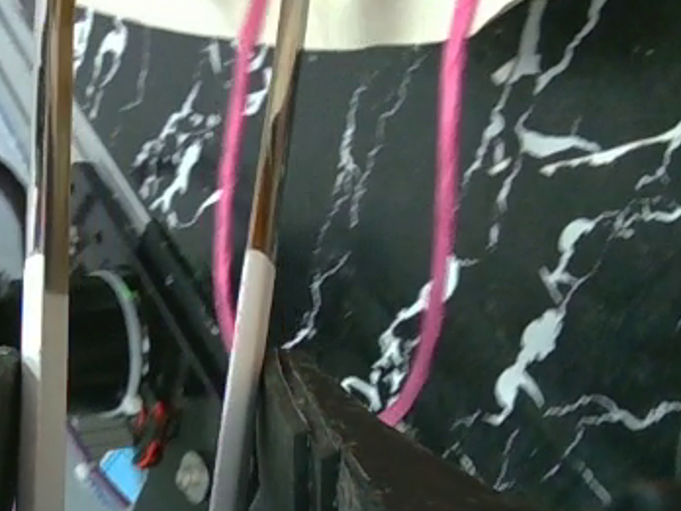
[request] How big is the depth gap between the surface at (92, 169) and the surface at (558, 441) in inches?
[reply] 7.6
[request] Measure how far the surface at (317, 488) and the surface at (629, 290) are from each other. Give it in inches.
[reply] 4.8
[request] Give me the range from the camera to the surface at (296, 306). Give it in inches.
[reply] 11.4
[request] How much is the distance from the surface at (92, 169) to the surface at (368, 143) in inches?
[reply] 7.8
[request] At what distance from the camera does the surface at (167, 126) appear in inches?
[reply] 13.8
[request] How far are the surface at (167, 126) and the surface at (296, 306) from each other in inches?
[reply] 4.4
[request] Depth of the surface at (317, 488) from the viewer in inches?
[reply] 3.9
